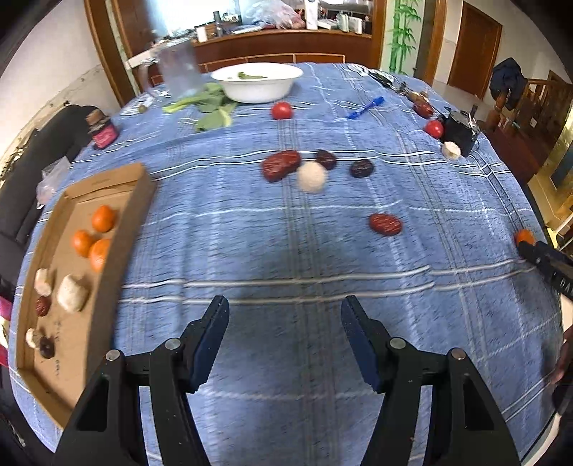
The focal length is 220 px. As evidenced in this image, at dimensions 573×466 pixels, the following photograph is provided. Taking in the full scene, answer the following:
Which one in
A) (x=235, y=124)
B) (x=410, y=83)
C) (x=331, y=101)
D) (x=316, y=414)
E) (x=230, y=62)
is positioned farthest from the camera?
(x=230, y=62)

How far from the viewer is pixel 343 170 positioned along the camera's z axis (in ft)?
0.739

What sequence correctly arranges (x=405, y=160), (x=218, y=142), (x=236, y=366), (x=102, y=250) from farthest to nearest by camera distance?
1. (x=218, y=142)
2. (x=405, y=160)
3. (x=102, y=250)
4. (x=236, y=366)

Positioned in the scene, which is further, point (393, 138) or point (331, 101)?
point (331, 101)

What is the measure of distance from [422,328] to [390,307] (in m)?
0.033

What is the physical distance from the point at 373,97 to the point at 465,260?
1.084 feet

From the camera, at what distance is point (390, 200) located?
0.660ft

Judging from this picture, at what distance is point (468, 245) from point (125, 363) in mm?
276

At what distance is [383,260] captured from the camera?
170 mm

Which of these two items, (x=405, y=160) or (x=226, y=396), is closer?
(x=226, y=396)

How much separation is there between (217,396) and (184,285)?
0.305 feet

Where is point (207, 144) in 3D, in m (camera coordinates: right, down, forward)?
(-0.105, -0.130, 0.262)

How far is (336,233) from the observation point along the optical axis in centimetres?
18.6

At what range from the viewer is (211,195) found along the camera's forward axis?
214 millimetres

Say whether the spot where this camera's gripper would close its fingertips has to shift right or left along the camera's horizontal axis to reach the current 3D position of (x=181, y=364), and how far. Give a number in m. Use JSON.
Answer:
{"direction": "left", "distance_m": 0.038}

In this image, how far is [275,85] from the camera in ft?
0.911

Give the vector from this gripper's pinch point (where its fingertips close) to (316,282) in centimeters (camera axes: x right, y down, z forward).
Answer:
(2.4, -0.4, 3.4)

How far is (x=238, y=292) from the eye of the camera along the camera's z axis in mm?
164

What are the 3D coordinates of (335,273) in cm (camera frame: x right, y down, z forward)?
(3.9, 2.5, 16.8)

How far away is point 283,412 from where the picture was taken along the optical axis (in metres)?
0.116

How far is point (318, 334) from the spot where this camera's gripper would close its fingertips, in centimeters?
4.1

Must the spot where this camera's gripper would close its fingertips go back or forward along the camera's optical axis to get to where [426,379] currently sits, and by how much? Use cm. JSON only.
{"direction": "back", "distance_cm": 7.4}

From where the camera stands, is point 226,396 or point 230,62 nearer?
point 226,396

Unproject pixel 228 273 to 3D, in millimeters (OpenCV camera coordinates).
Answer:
(-46, 26, 172)

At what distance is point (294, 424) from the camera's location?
0.365 feet

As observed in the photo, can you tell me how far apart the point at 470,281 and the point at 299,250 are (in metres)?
0.167

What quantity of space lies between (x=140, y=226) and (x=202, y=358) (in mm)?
190
